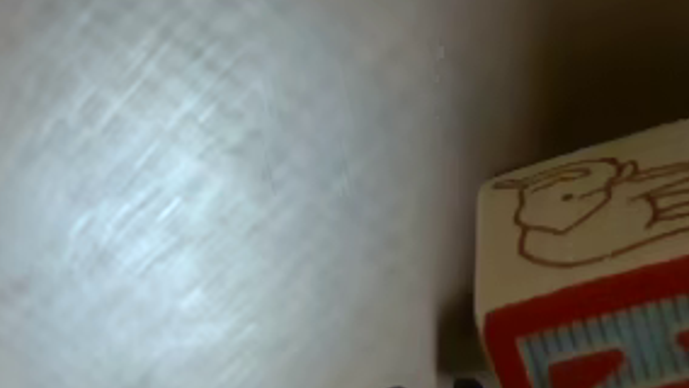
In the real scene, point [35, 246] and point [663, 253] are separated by 8 cm, point to point.
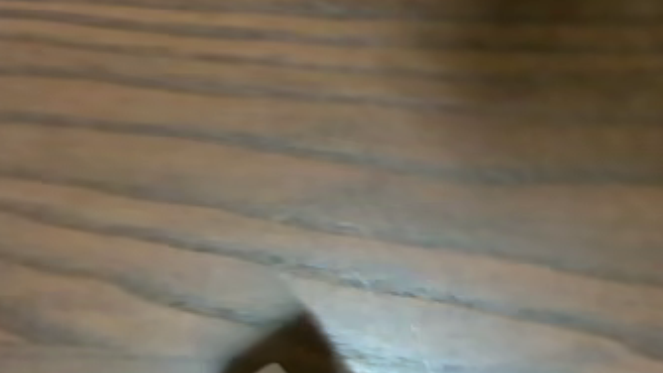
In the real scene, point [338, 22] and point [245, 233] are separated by 6 cm, point to point.
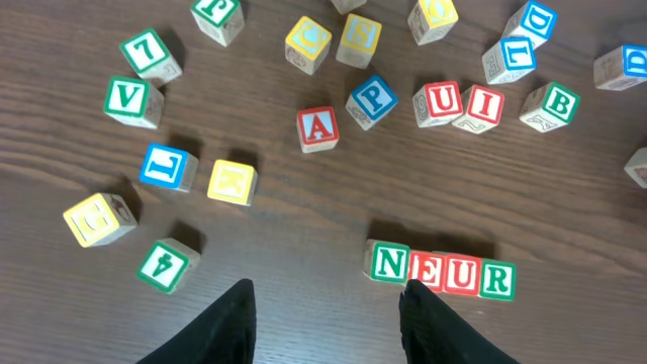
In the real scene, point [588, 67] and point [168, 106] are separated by 41 cm, point to point.
